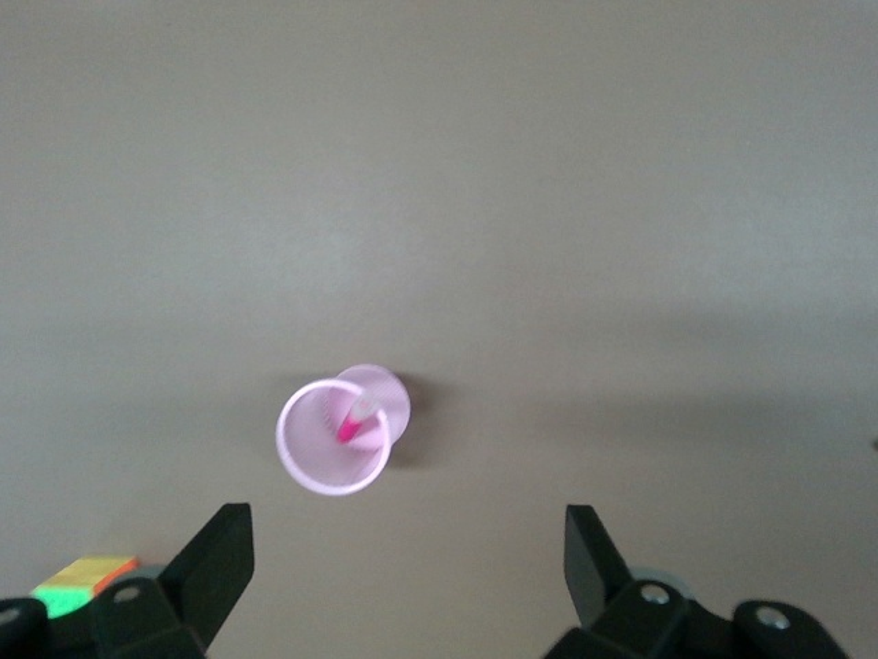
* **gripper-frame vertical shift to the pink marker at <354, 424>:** 4.8 cm down
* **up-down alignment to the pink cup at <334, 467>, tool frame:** 7.6 cm down
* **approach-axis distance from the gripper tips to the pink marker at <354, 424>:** 31.9 cm
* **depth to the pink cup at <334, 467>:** 45.3 cm
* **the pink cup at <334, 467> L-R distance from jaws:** 8.3 cm to the left
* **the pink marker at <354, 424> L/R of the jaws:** Left
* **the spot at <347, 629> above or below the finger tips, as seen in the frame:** Below
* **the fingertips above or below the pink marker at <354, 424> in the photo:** Below
